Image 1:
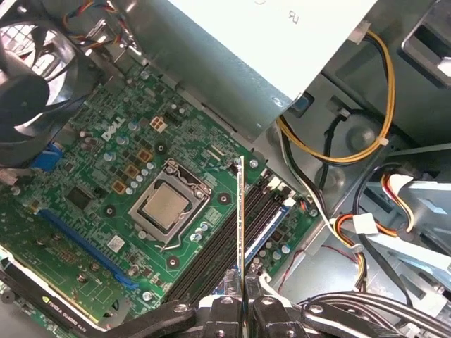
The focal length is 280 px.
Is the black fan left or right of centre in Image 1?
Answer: left
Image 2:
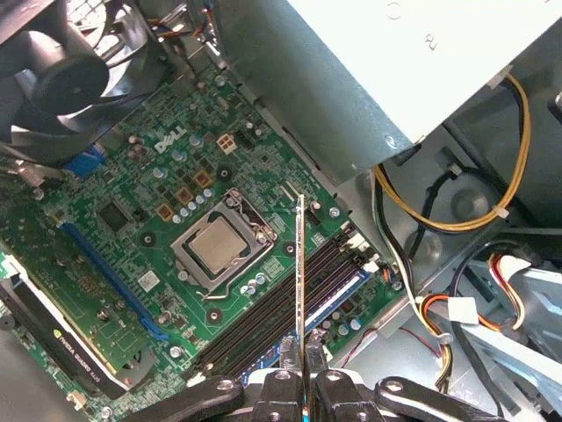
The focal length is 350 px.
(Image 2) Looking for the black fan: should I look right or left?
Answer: left
